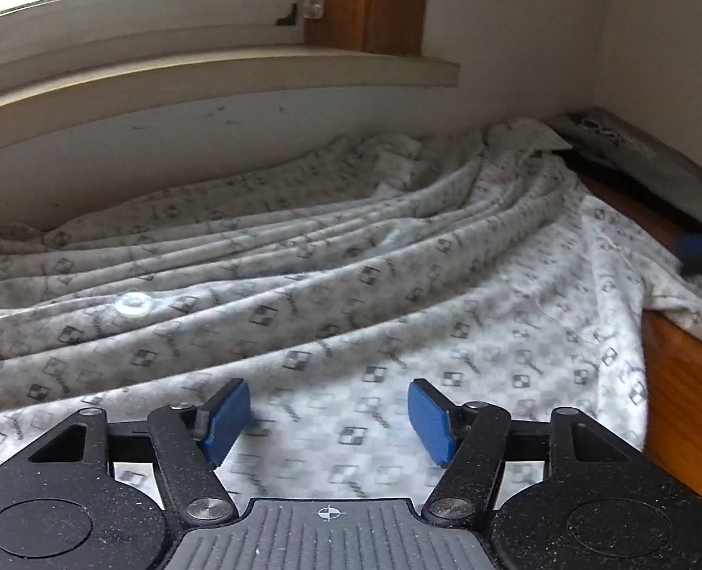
depth from camera for the point at (434, 144)
[1] 222 millimeters
[2] 113 millimeters
[3] 435 millimeters
[3]

Check whether the distance from the camera to the point at (52, 447) is below 41 millimeters.
[1] Yes
[2] No
[2]

i need the depth for the point at (120, 136)
[1] 119 millimeters
[2] 262 millimeters
[2]

